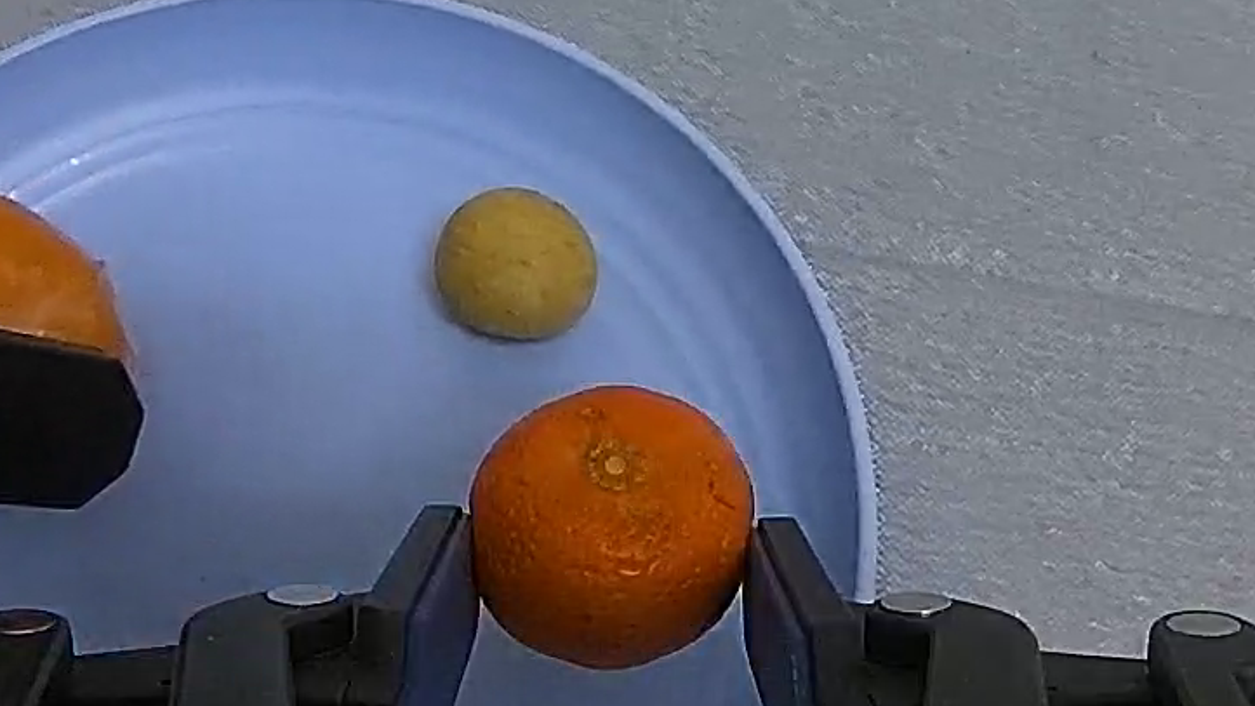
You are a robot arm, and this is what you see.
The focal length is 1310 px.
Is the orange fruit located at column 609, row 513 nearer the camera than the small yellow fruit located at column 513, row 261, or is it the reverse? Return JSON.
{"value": "orange fruit"}
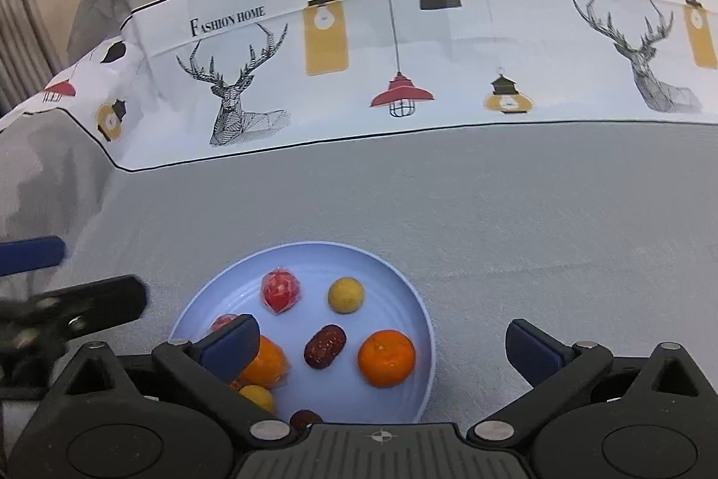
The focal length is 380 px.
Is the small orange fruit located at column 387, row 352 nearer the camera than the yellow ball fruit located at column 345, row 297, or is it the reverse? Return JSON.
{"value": "small orange fruit"}
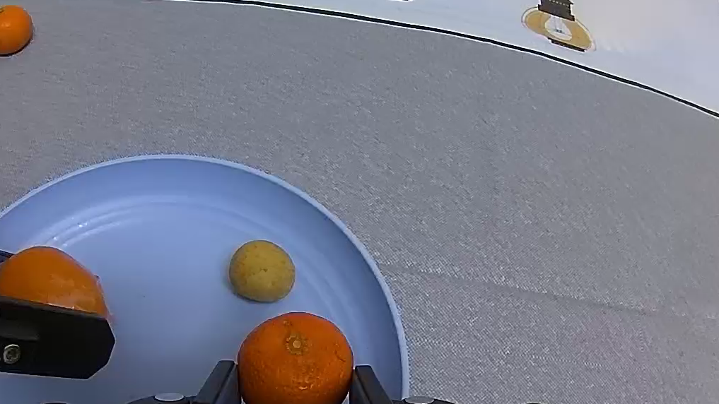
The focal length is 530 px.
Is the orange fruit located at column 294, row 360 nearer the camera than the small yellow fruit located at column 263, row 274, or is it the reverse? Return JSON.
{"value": "orange fruit"}
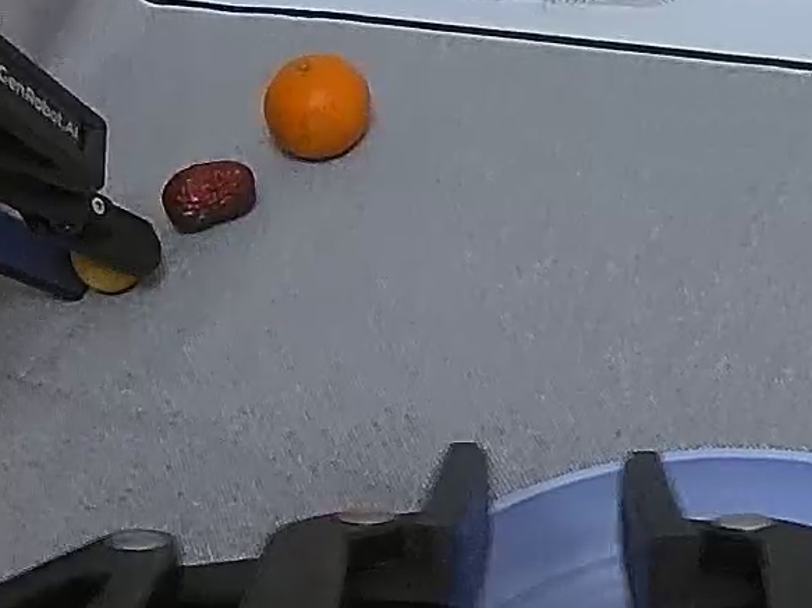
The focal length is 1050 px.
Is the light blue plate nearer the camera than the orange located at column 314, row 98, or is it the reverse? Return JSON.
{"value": "light blue plate"}
